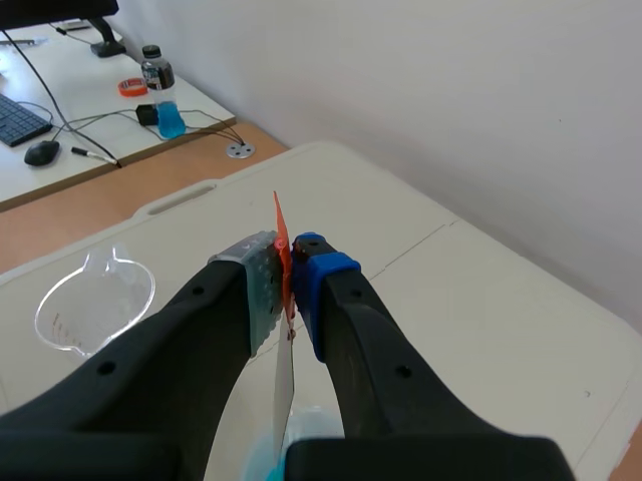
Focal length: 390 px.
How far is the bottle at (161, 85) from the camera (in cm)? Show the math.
Actual size ≈ 22.0 cm
Edge pixels: (150, 46), (176, 136)
Apparent size = √((176 − 150)² + (136 − 46)²) = 94 px
Distance = focal length × actual size / apparent size = 390 × 22.0 / 94 = 91.3 cm
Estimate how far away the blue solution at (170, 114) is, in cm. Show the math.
Actual size ≈ 9.0 cm
Edge pixels: (169, 101), (173, 137)
Apparent size = √((173 − 169)² + (137 − 101)²) = 36 px
Distance = focal length × actual size / apparent size = 390 × 9.0 / 36 = 97.5 cm
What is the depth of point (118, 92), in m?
1.186
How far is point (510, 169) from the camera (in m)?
0.598
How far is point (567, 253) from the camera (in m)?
0.592
